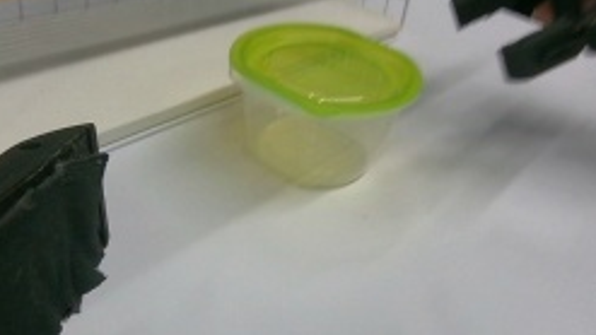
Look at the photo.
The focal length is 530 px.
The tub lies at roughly 10.0 in from the camera.
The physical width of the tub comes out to 3.5 in.
